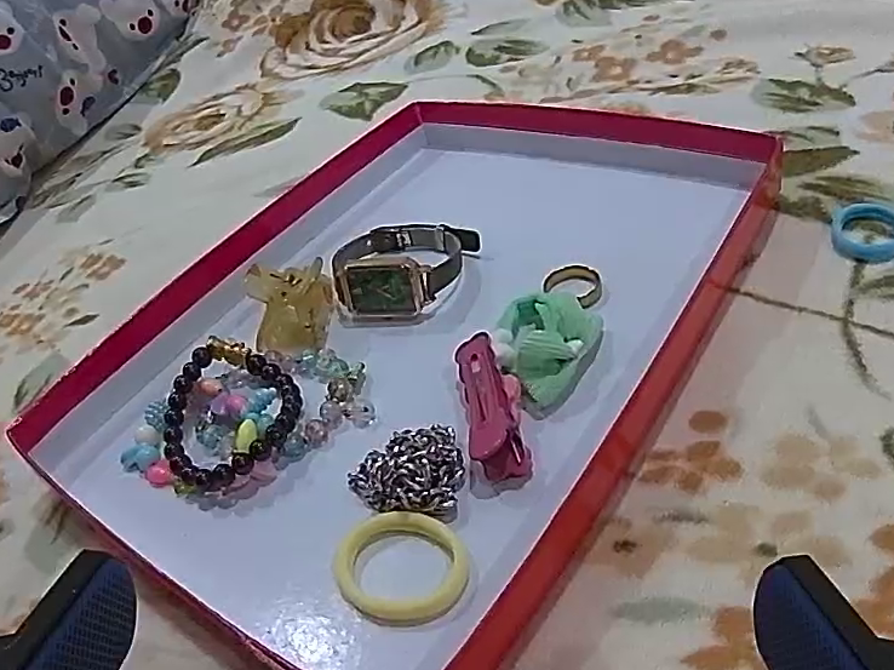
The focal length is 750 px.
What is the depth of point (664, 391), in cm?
21.9
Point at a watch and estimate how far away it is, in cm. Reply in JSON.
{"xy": [379, 284], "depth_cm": 29.0}
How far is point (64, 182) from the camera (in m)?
0.63
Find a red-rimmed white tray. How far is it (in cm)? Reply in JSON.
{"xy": [655, 202], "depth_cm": 31.3}
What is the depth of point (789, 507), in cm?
18.0
